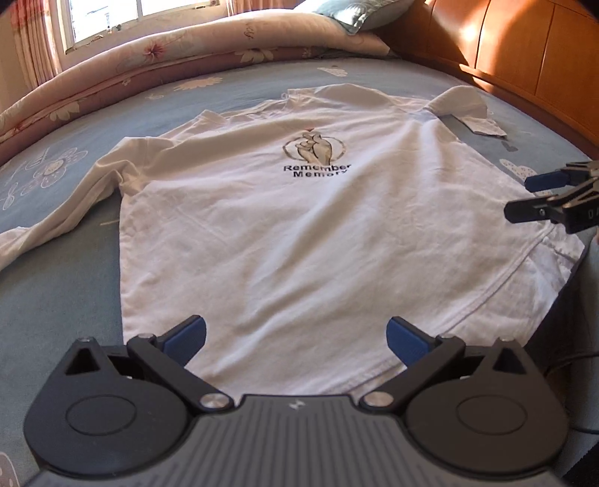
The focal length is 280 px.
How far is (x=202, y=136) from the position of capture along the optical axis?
330 mm

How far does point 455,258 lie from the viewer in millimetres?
205

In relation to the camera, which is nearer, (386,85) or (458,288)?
(458,288)

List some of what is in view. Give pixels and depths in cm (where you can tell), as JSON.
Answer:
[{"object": "blue-grey sheet", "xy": [56, 299]}, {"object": "printed emblem", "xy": [314, 148], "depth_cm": 32.9}, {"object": "wooden headboard", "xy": [524, 56]}]

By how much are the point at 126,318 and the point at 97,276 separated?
0.226 ft

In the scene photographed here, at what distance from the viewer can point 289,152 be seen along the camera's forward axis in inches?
12.68

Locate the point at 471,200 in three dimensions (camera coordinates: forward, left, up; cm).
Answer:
(25.6, -18.9, 5.7)

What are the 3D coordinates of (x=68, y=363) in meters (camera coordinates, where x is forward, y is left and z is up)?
(0.061, 0.073, -0.035)

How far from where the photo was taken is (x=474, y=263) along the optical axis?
20.1 cm

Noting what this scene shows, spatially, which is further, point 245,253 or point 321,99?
point 321,99

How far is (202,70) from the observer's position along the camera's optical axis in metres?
0.78

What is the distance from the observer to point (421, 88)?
597 mm

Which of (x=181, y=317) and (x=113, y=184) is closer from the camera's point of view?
(x=181, y=317)

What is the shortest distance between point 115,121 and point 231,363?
0.67m

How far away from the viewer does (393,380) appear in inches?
2.66

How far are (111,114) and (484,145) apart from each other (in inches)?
35.26

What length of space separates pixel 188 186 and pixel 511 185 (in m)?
0.40

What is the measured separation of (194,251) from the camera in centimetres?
21.5
